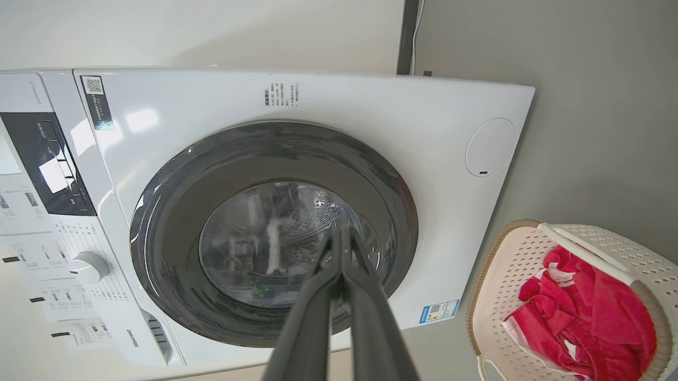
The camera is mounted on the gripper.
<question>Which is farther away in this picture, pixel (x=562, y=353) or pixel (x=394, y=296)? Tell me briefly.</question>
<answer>Checking pixel (x=562, y=353) against pixel (x=394, y=296), the farther from the camera turns out to be pixel (x=394, y=296).</answer>
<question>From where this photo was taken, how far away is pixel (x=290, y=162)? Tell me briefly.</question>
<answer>From where the picture was taken, pixel (x=290, y=162) is about 38.4 cm away.</answer>
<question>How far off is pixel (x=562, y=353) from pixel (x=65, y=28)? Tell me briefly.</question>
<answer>Between pixel (x=65, y=28) and pixel (x=562, y=353), the distance is 103.2 cm.</answer>
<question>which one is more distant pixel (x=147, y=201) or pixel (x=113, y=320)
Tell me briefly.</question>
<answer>Between pixel (x=147, y=201) and pixel (x=113, y=320), the one lying at greater depth is pixel (x=113, y=320).</answer>
